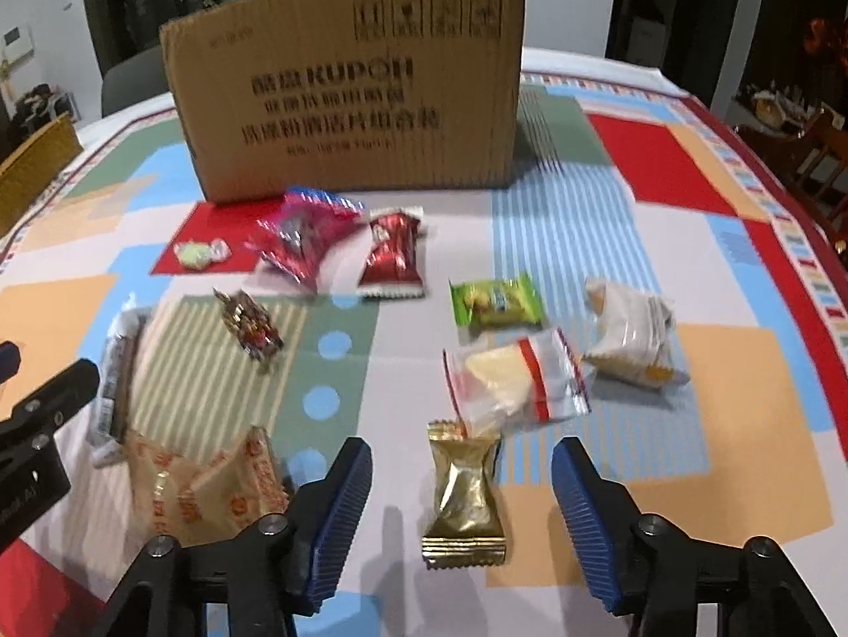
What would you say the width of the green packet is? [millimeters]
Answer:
23 mm
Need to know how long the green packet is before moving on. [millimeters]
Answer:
43 mm
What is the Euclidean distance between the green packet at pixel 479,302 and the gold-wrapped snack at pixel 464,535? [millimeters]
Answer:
102 mm
